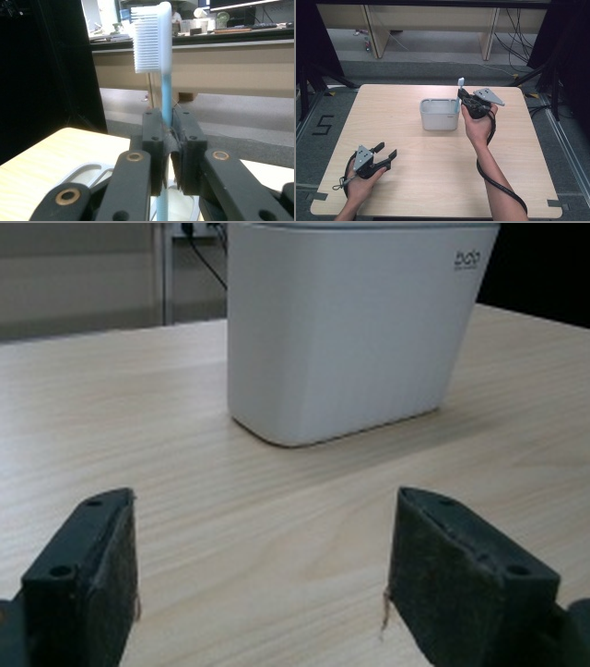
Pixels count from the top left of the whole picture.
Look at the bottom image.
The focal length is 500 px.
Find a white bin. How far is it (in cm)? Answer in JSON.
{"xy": [352, 321], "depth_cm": 24.8}
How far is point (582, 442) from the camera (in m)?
0.307
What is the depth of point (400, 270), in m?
0.245
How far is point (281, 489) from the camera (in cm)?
24.6
